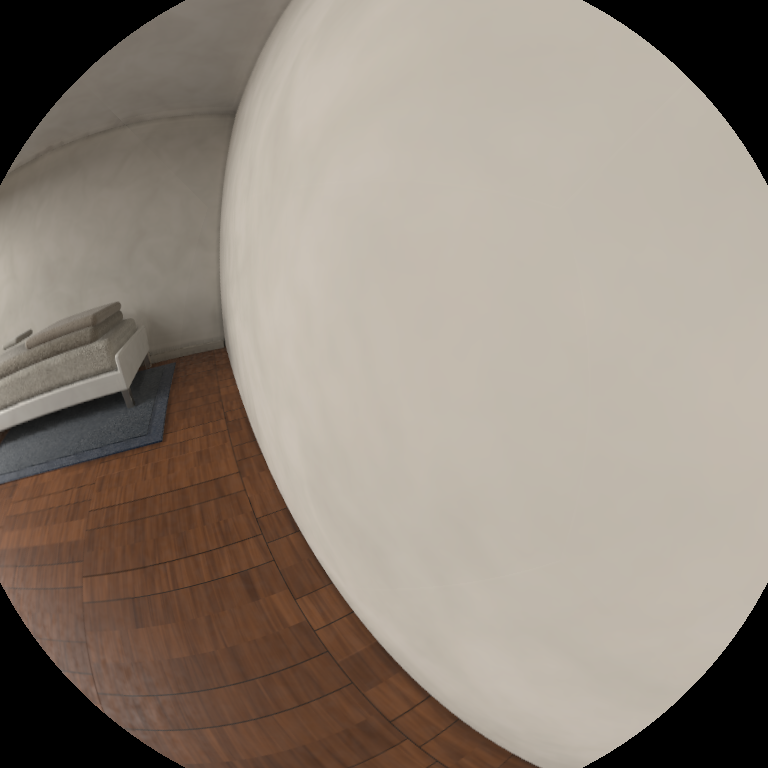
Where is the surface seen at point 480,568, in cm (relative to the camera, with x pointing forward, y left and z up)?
(15.2, -7.2, -13.8)

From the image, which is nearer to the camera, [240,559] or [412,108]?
[412,108]

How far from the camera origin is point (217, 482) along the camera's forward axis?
3.311 feet

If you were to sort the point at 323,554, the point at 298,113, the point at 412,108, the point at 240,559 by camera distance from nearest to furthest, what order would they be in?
the point at 412,108 < the point at 298,113 < the point at 323,554 < the point at 240,559

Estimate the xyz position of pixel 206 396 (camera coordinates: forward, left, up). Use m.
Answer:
(1.656, 1.344, -0.095)

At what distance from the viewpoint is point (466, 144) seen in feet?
0.303

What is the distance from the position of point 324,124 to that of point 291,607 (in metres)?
1.128

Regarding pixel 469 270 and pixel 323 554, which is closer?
pixel 469 270

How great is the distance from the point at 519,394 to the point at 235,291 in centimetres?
119.8

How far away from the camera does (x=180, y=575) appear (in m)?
0.558

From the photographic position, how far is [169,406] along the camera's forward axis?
146.7 centimetres

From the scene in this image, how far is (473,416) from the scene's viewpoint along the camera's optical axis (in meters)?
0.139

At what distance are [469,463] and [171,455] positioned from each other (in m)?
1.590

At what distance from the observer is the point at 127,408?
1.295 meters

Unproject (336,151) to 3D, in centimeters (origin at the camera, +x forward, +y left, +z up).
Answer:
(18.3, 4.7, 23.0)

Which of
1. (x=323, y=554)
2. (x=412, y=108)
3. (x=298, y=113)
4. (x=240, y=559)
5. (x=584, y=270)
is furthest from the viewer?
(x=240, y=559)

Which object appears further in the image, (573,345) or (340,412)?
(340,412)

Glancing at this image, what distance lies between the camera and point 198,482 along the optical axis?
977 millimetres

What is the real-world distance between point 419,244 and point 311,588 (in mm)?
978

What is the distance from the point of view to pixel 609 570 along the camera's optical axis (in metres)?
0.073

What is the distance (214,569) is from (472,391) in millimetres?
1070

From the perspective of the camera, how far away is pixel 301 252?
0.938ft

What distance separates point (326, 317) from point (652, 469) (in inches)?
11.07
